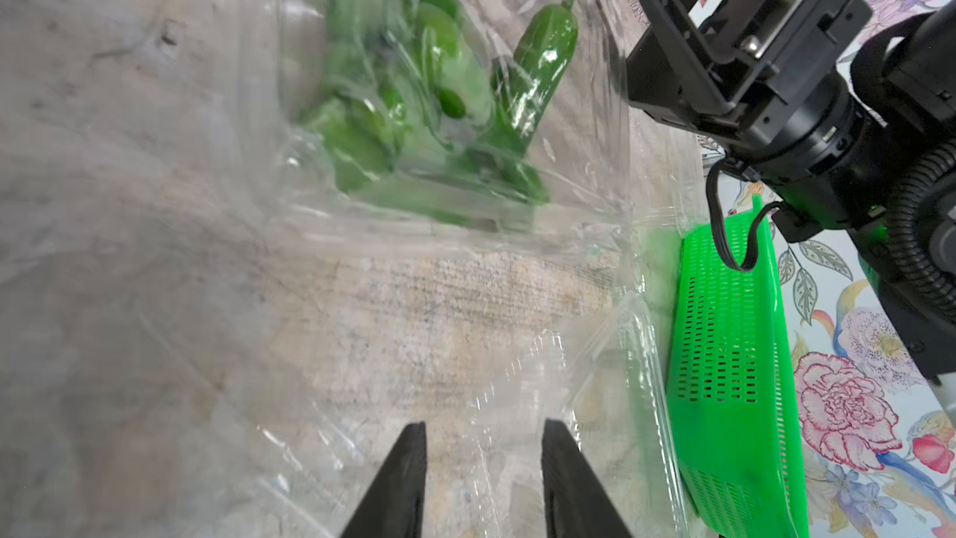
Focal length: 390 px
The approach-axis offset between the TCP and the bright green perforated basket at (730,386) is 19 cm.
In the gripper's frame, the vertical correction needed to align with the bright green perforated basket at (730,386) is 20 cm down.
